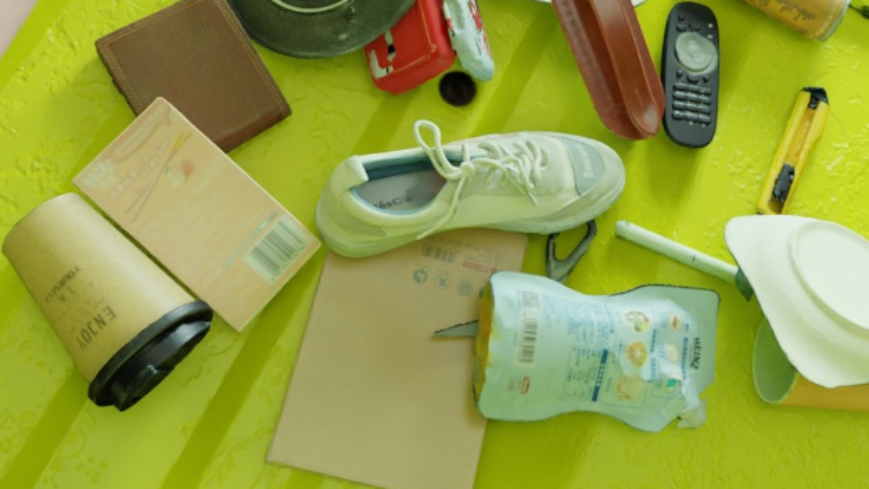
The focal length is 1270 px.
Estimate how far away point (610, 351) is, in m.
0.933
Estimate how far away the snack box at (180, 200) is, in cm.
90.2
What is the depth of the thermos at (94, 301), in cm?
84.9
